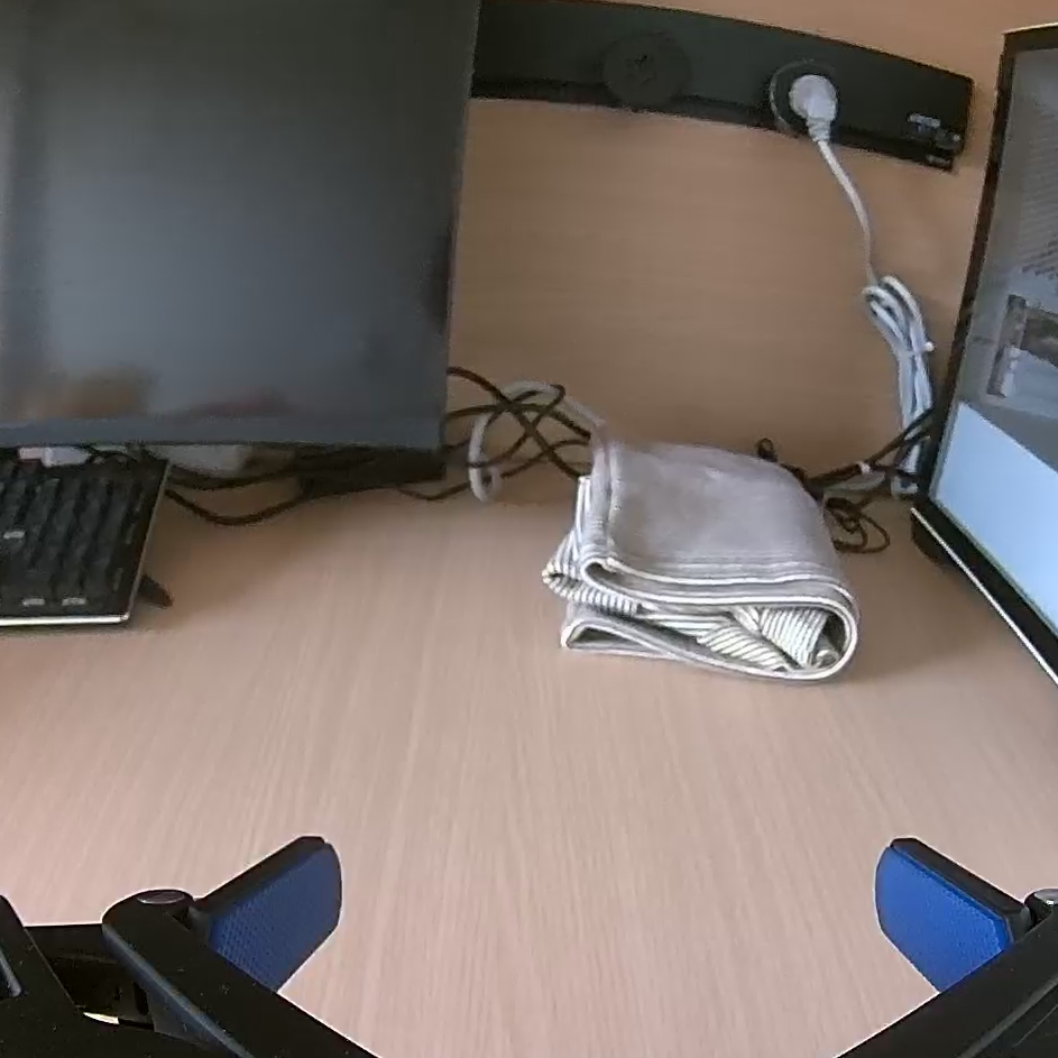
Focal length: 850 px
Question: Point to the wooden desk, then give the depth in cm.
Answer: (491, 778), 36.4 cm

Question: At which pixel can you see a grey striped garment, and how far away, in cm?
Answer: (705, 557), 44.3 cm

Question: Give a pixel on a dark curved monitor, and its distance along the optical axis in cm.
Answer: (76, 192), 35.9 cm

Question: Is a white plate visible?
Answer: nope

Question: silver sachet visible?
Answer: nope

